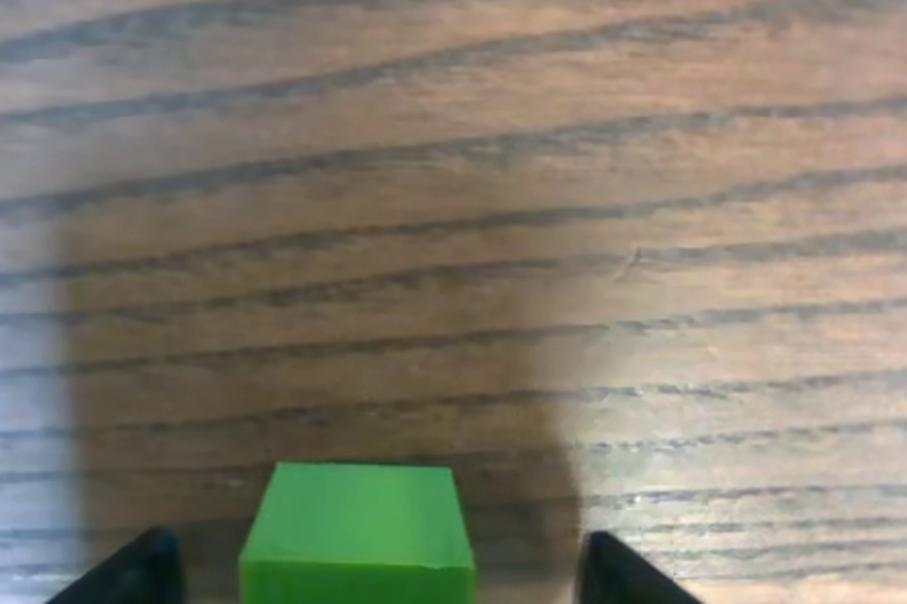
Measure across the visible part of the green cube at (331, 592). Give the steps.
Real span ≈ 2.7 cm
Endpoints: (242, 592), (473, 592)
Span in pixels = 473 - 242 = 231 px
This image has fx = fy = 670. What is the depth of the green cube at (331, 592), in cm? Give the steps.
Distance from the camera = focal length * real span / span in pixels = 670 * 2.7 / 231 = 7.8 cm
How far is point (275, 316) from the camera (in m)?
0.101
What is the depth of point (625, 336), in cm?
10.1
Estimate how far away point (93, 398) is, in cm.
10.4
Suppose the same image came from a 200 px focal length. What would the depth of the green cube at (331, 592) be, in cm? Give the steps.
Distance from the camera = focal length * real span / span in pixels = 200 * 2.7 / 231 = 2.3 cm
